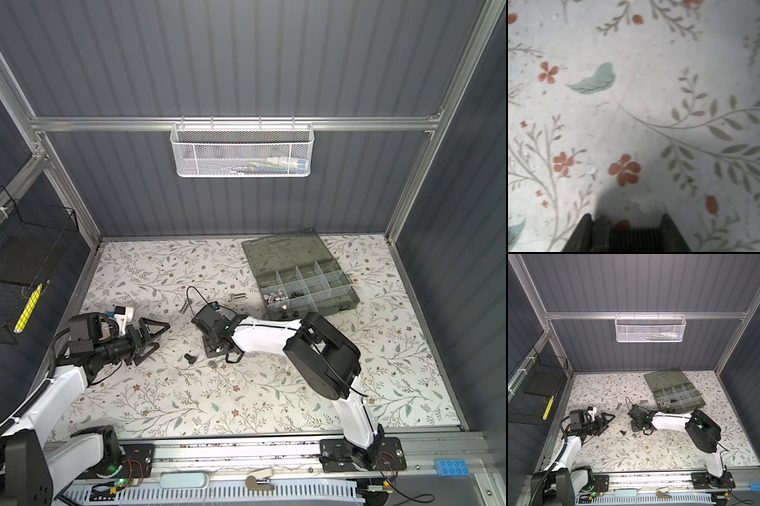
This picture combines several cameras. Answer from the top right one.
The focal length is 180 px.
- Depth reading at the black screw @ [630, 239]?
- roughly 88 mm
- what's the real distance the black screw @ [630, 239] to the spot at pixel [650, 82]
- roughly 75 mm
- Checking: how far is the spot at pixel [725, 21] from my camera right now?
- roughly 92 mm
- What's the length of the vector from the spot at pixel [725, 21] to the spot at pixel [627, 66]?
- roughly 54 mm
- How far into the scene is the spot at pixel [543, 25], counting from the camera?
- roughly 100 mm
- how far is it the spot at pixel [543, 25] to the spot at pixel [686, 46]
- roughly 81 mm
